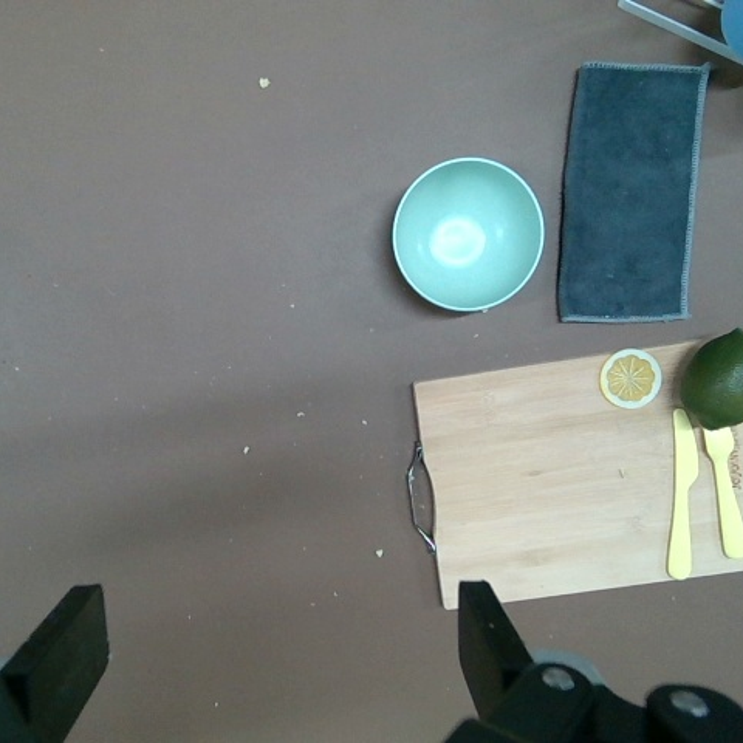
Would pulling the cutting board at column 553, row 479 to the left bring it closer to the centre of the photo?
Yes
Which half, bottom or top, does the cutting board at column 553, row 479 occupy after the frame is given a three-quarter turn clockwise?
Top
